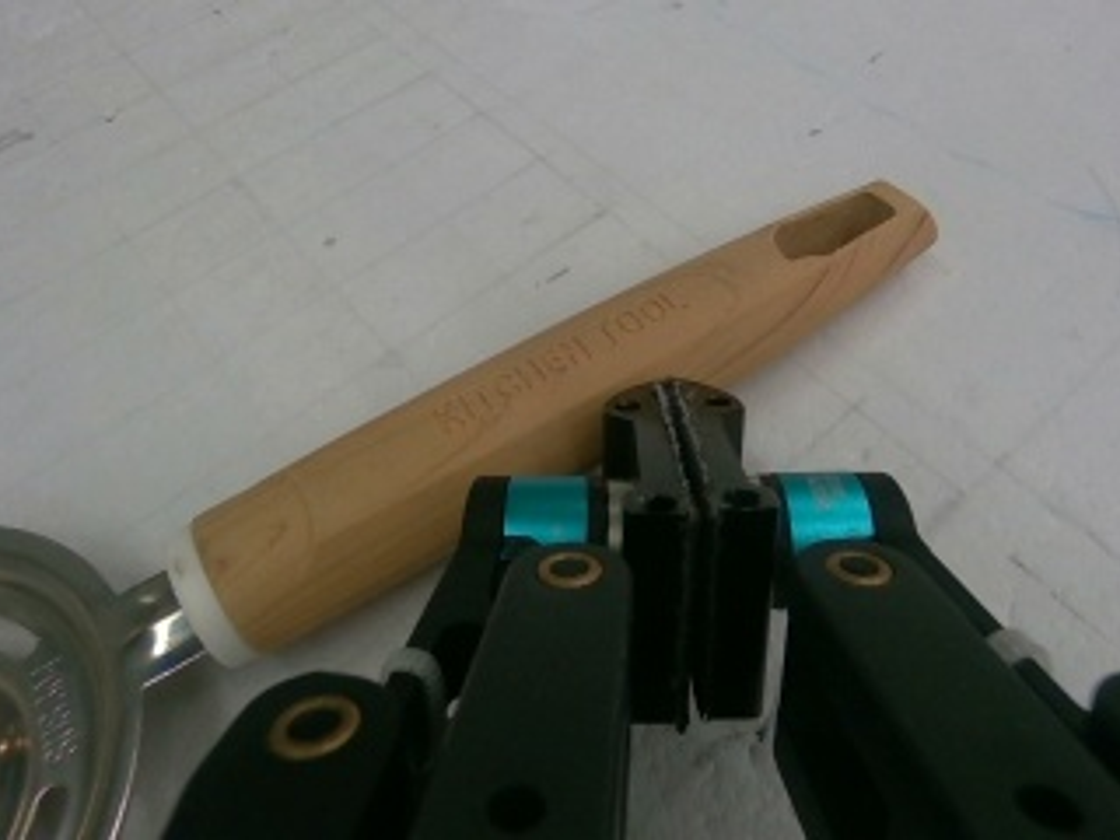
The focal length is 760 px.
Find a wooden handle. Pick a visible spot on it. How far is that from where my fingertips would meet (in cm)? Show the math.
Where the fingertips would meet: pixel (647, 463), depth ~ 11.2 cm
Wooden handle: pixel (344, 523), depth ~ 9.9 cm
Forward = object depth - fingertip depth = 9.9 - 11.2 = -1.3 cm
Right of the fingertips ~ -4.0 cm
Down from the fingertips ~ 0.7 cm
Distance = sqrt(forward**2 + right**2 + down**2) = sqrt((-1.3)**2 + (-4.0)**2 + 0.7**2) = 4.3 cm
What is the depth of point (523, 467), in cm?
9.4
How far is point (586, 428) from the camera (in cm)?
9.4
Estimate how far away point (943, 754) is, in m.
0.05
